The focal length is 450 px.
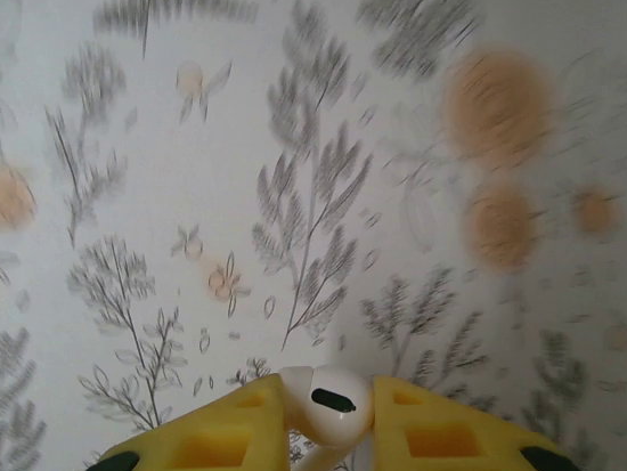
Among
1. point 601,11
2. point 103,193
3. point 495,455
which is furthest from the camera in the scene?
point 601,11

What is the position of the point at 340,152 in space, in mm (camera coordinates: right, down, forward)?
(9, -28, 148)

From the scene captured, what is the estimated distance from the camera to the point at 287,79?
14.4 cm

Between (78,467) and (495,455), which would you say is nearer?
(495,455)

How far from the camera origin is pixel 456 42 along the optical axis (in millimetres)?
152

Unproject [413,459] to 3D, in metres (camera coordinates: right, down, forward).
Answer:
(0.014, 0.031, 0.062)

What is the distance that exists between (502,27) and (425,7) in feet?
0.095

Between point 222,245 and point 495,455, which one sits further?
point 222,245

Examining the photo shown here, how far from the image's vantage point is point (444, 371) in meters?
0.155

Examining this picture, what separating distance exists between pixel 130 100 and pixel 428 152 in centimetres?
9.8

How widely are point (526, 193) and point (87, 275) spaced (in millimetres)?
150

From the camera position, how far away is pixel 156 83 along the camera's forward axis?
0.139 m

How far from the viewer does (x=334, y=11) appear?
146 millimetres

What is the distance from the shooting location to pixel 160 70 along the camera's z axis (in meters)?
0.139

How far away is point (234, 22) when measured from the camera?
0.464 ft

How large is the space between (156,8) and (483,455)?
0.146 metres

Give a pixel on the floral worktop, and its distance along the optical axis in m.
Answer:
[296, 129], 0.145 m

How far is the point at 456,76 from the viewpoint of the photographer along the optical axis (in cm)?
15.2
